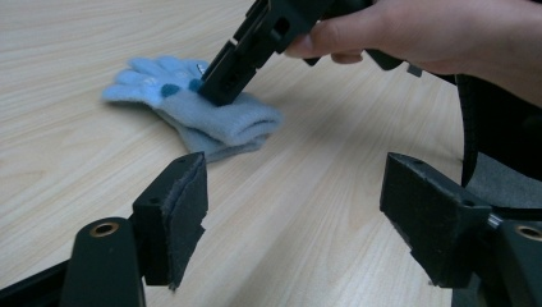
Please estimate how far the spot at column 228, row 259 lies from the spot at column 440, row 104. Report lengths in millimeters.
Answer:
341 millimeters
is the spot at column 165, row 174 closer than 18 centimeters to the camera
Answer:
Yes
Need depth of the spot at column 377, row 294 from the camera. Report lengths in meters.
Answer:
0.157 meters
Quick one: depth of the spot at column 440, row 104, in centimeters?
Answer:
35.7 centimeters
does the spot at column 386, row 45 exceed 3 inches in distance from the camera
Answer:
Yes
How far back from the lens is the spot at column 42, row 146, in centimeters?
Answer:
17.2 centimeters
